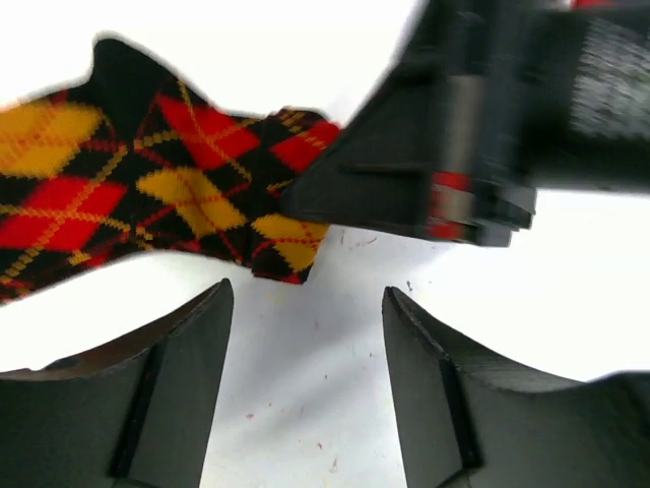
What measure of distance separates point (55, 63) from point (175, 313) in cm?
15.5

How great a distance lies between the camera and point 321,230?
187 mm

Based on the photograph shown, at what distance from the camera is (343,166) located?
0.157m

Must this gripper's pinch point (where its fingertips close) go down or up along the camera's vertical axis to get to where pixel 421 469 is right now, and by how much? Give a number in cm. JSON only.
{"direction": "down", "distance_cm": 3.4}

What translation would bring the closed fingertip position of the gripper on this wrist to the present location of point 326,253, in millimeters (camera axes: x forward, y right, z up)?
(76, 8, 14)

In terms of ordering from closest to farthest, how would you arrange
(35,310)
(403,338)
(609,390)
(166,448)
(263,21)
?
(609,390), (166,448), (403,338), (35,310), (263,21)

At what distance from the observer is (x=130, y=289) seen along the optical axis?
0.620 feet

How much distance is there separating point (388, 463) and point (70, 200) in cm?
21.7

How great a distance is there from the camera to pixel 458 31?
122 millimetres

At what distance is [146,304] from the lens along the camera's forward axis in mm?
191

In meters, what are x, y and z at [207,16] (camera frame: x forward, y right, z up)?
(0.212, -0.062, 0.124)

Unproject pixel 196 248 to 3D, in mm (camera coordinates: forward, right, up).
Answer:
(197, -63, -1)

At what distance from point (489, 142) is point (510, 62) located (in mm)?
22

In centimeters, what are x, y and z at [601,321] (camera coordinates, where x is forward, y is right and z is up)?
(29.6, 21.0, -5.7)

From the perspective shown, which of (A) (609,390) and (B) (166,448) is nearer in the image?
(A) (609,390)

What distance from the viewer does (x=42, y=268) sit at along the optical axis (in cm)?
17.4

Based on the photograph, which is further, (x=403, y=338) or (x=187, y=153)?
(x=187, y=153)

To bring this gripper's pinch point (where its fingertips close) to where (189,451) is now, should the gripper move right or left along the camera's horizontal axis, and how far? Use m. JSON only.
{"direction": "left", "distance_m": 0.029}

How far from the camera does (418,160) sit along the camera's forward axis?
138 millimetres

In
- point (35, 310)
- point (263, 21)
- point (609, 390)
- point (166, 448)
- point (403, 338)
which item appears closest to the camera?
point (609, 390)

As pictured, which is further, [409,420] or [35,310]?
[35,310]

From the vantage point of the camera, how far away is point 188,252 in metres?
0.199

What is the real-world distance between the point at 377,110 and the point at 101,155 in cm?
12.8

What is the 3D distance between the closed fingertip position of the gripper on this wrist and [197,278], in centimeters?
7.6

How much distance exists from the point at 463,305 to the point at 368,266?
0.072 m

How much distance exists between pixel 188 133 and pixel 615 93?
172 mm

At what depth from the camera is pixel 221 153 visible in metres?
0.200
